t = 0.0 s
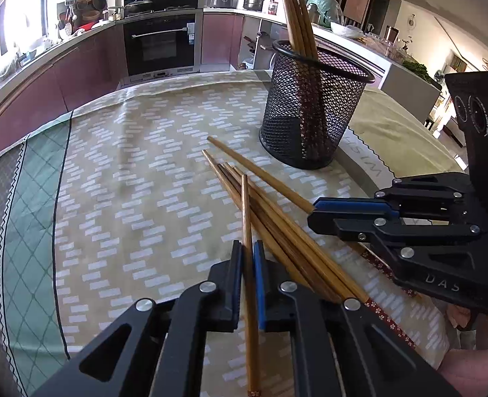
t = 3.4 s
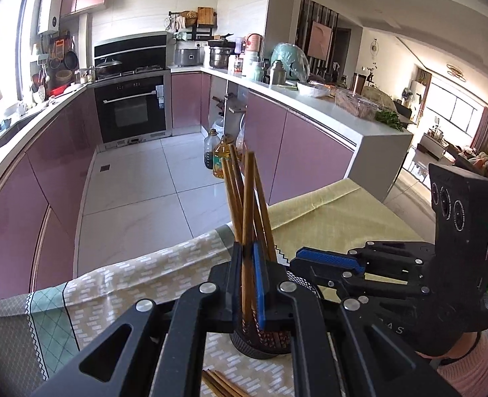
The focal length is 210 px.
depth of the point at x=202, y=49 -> 188.7 cm
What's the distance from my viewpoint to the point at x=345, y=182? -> 48.9 cm
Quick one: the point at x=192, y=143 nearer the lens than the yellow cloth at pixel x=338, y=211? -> no
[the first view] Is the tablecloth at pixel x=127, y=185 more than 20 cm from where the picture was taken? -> no
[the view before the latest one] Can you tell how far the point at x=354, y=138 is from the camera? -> 22.8 cm
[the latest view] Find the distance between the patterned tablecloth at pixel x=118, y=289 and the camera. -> 22.4 cm
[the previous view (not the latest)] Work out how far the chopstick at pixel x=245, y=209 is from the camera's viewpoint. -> 13.9 cm
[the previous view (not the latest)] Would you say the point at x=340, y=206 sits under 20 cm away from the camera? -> yes
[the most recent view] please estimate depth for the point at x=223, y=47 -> 151.9 cm
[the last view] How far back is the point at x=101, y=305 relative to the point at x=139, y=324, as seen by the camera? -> 14.4 cm
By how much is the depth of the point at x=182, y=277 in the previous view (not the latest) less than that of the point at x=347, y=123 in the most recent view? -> 54.4 cm
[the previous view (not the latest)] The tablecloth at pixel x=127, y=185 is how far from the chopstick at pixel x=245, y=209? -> 9.7 cm
